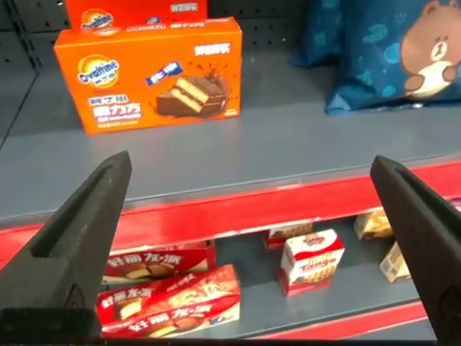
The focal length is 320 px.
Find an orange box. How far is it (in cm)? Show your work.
Pixel: (151, 72)
Opposite edges: (66, 83), (240, 69)
Size in the image = sqrt((240 - 66)^2 + (83 - 69)^2) = 175 px
True size ≈ 17.4 cm
Distance from the camera = focal length * true size / size in the image = 320 * 17.4 / 175 = 31.8 cm
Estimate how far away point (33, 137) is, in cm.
34.0
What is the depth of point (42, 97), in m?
0.399
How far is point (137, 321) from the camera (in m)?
0.497
